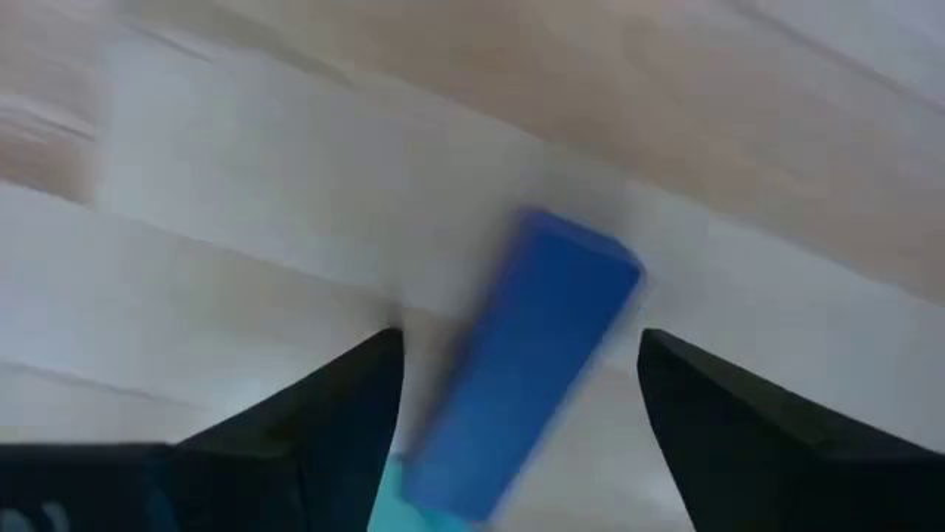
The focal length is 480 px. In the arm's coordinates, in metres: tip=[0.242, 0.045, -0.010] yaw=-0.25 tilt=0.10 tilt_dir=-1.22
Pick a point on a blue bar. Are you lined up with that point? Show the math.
Blue bar: at (524, 362)
Where the gripper would land: (521, 349)
Error right in the picture ≈ 0.001 m
Error up in the picture ≈ -0.003 m
Picture right, in the arm's axes = (cos(yaw), sin(yaw)) = (cos(-0.25), sin(-0.25)) = (0.969, -0.247)
Picture up, in the arm's axes = (-sin(yaw), cos(yaw)) = (0.247, 0.969)
Move = error right * picture right + error up * picture up = 0.001 * (0.969, -0.247) + (-0.003) * (0.247, 0.969) = (0.000, -0.003) m
Target = tip + move = (0.242, 0.045) + (0.000, -0.003) = (0.242, 0.042) m
Distance to move = sqrt(0.000^2 + (-0.003)^2) = 0.003 m
Lined up (within 0.02 m)? 0.003 < 0.02, so yes
